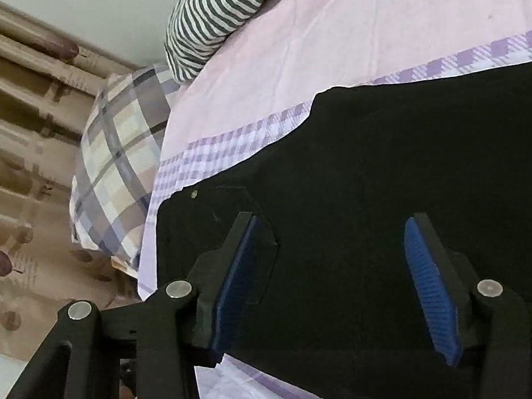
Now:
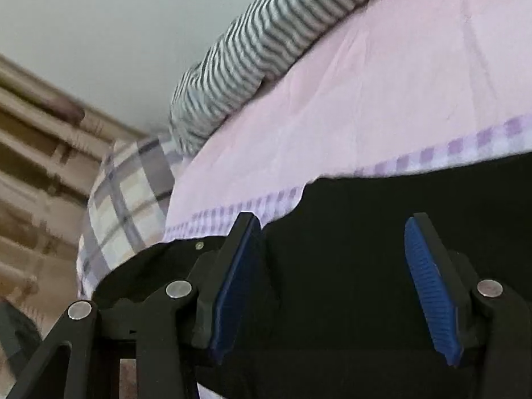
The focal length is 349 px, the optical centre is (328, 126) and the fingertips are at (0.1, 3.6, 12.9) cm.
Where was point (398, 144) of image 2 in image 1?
[428, 48]
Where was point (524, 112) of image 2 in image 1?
out of view
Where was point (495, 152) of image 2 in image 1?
out of view
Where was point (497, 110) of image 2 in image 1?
out of view
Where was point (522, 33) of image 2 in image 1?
out of view
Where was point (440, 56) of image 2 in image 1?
out of view
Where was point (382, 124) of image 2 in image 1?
[408, 29]
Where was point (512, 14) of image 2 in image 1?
out of view
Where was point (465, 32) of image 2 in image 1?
out of view
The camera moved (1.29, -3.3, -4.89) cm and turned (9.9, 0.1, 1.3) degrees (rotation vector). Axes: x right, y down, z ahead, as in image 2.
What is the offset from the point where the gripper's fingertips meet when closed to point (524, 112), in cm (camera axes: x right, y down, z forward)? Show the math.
Same point in image 1: out of view, so can't triangulate
Depth by eye ≈ 22.0 cm
Right of the camera ≈ 13.9 cm
Down from the camera ≈ -0.9 cm
Offset = (right, down, depth) − fingertips = (13.9, -0.9, 22.0) − (0.1, 3.6, 12.9) = (13.8, -4.5, 9.1) cm
Between the fingers? no
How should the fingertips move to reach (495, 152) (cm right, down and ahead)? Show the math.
Same point in image 1: out of view, so can't triangulate
Depth by eye ≈ 22.7 cm
Right of the camera ≈ 11.8 cm
Down from the camera ≈ 1.9 cm
Offset = (right, down, depth) − fingertips = (11.8, 1.9, 22.7) − (0.1, 3.6, 12.9) = (11.7, -1.7, 9.8) cm
Between the fingers? no
